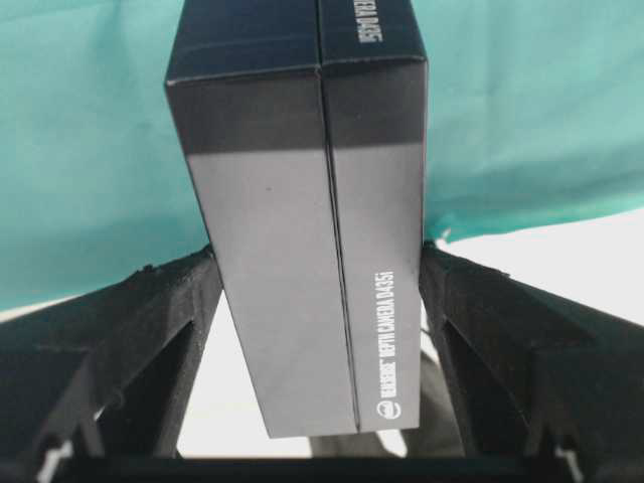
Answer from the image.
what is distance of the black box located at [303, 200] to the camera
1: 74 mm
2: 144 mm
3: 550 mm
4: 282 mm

2

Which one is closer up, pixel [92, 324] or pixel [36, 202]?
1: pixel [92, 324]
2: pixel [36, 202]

1

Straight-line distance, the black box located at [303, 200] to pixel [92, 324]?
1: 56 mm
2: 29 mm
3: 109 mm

1

